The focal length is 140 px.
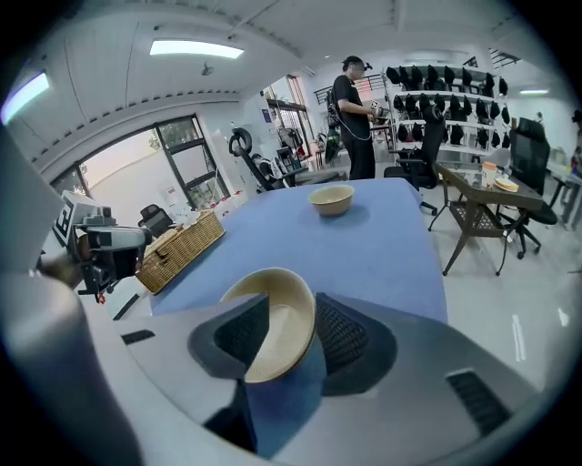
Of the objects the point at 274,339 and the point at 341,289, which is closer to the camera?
the point at 274,339

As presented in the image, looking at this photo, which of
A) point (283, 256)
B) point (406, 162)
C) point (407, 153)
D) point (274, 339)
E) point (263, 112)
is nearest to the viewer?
point (274, 339)

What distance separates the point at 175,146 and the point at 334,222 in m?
3.621

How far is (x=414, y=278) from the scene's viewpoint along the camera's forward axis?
15.0cm

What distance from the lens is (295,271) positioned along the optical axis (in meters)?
0.234

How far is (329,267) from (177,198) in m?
2.801

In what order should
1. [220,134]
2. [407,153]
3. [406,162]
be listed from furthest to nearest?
[220,134], [407,153], [406,162]

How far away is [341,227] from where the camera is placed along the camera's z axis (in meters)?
0.294

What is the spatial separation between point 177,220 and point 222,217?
2.747 metres

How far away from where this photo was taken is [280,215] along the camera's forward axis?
1.443 ft

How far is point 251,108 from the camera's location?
318.4cm

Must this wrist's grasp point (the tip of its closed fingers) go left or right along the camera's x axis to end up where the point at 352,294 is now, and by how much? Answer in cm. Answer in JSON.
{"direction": "right", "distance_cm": 8.7}

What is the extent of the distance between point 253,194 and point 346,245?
3.139 m

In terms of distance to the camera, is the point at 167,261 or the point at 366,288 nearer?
the point at 366,288

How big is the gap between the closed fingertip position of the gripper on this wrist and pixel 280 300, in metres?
0.045

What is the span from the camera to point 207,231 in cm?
40.4

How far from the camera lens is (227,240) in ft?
1.330

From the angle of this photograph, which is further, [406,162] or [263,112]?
[263,112]

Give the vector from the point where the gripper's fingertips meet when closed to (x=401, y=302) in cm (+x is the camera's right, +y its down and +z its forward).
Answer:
(14.2, 3.9, 2.7)

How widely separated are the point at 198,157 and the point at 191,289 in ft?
11.593

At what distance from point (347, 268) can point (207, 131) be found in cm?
379.6

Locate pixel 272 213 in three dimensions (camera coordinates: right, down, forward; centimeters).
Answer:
(-7.5, -5.5, 47.6)

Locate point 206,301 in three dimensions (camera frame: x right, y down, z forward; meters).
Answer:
(-0.169, 0.141, 0.223)

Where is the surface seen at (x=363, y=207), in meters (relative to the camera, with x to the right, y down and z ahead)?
(0.183, -0.058, 0.337)

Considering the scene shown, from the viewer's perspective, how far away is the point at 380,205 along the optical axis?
320mm

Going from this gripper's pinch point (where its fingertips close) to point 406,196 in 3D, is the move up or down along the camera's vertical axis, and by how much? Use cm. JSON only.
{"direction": "up", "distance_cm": 14.5}

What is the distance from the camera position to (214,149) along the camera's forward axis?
267.5 cm
